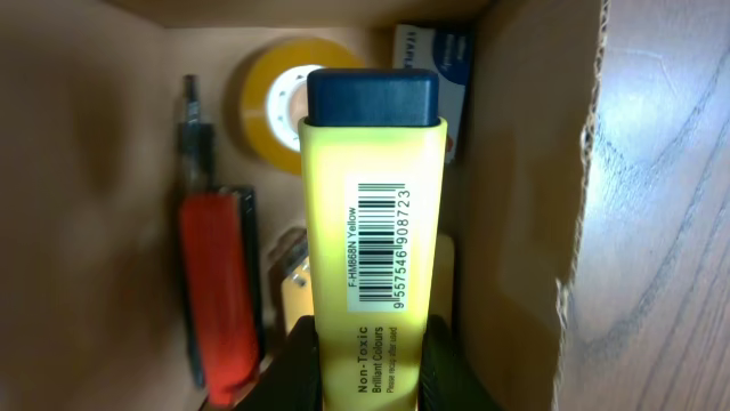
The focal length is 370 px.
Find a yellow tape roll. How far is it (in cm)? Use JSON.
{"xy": [300, 56], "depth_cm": 14.7}
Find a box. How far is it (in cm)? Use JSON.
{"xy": [99, 58], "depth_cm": 12.0}
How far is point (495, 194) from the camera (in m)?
0.127
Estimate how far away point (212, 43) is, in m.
0.161
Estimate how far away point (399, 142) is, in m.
0.064
